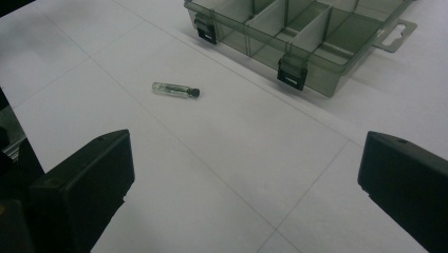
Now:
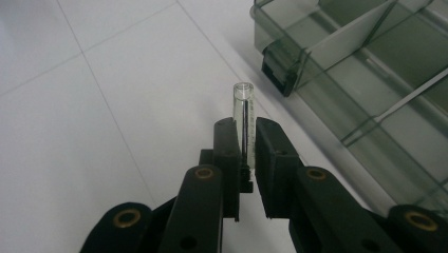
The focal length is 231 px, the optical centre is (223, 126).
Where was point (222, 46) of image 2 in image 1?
[175, 33]
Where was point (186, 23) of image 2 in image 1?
[152, 28]
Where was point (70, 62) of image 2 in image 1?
[82, 63]
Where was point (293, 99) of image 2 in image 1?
[220, 46]
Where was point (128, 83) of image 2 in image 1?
[122, 63]
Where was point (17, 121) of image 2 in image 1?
[54, 99]
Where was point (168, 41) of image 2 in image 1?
[143, 38]
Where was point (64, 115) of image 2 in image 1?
[84, 88]
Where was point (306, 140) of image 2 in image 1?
[230, 61]
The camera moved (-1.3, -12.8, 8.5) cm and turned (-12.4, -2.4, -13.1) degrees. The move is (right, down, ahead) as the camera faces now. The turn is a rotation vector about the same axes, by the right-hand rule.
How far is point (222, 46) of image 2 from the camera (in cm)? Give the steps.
In image 1: (175, 33)
Lens distortion: small
Without the rotation = (175, 33) rotated by (12.4, 2.4, 13.1) degrees = (211, -39)
Parallax in y = -39 - 46 = -85 px
Pixels from centre = -39 - 126 = -165 px
Depth = (focal length * move down - pixels from centre * move ahead) / parallax = (231 * (-12.8) - (-165) * 8.5) / (-85) = (-2956.8 - (-1402.5)) / (-85) = -1554.3 / (-85) = 18.3 cm
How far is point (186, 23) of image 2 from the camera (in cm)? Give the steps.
In image 1: (152, 28)
Lens distortion: small
Without the rotation = (152, 28) rotated by (12.4, 2.4, 13.1) degrees = (187, -51)
Parallax in y = -51 - 23 = -74 px
Pixels from centre = -51 - 126 = -177 px
Depth = (focal length * move down - pixels from centre * move ahead) / parallax = (231 * (-12.8) - (-177) * 8.5) / (-74) = (-2956.8 - (-1504.5)) / (-74) = -1452.3 / (-74) = 19.6 cm
